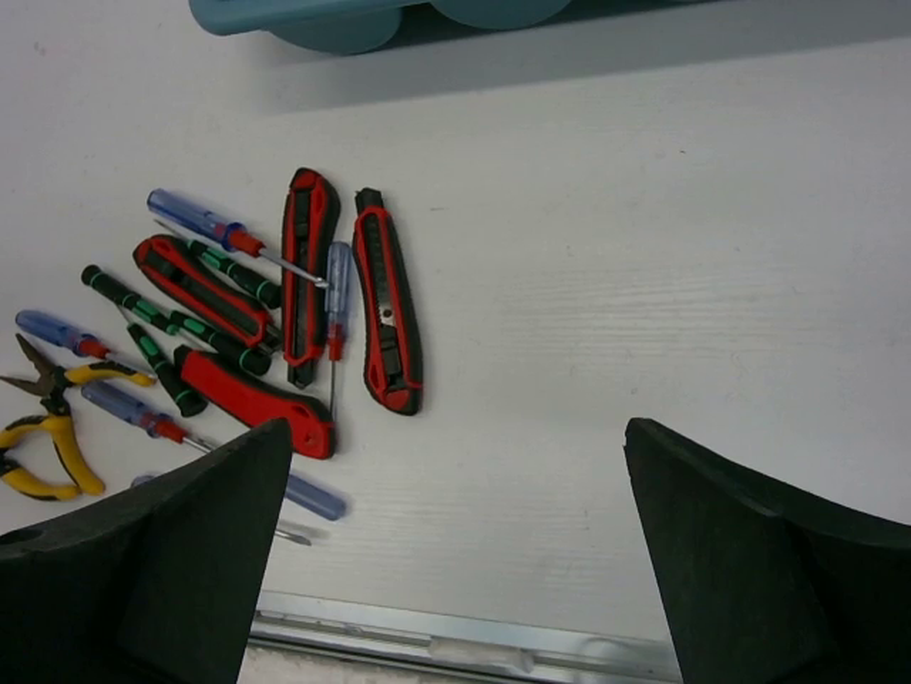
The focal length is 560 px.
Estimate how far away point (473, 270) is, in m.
0.375
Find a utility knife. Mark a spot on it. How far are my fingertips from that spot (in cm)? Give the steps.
Where the fingertips would meet: pixel (454, 434), depth ≈ 14.9 cm
Utility knife: pixel (386, 297), depth ≈ 37.3 cm
Forward = object depth - fingertip depth = 37.3 - 14.9 = 22.4 cm
Right of the fingertips ≈ -4.9 cm
Down from the fingertips ≈ -5.6 cm
Straight-line distance = sqrt(forward^2 + right^2 + down^2) = sqrt(22.4^2 + (-4.9)^2 + (-5.6)^2) = 23.6 cm
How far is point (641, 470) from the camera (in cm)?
13.7
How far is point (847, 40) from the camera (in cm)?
32.4
